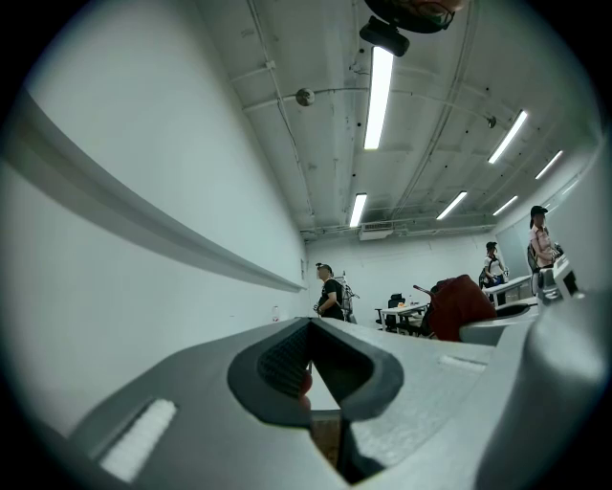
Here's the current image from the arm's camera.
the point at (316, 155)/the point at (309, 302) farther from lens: the point at (309, 302)
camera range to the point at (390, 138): 1.88 m
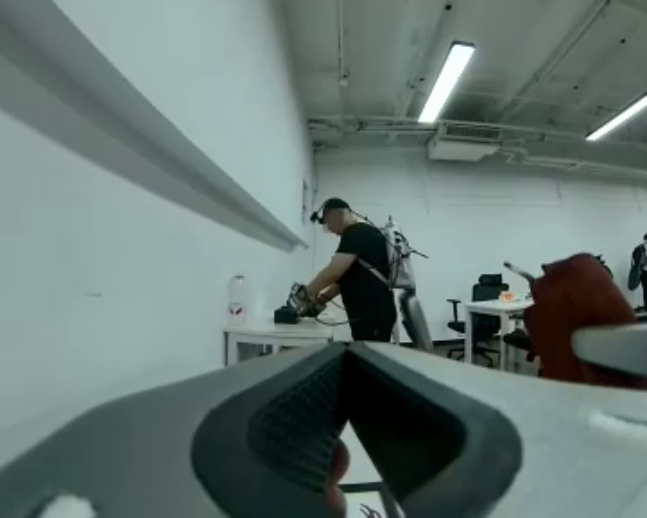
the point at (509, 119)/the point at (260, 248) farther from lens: the point at (509, 119)
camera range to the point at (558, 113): 2.88 m
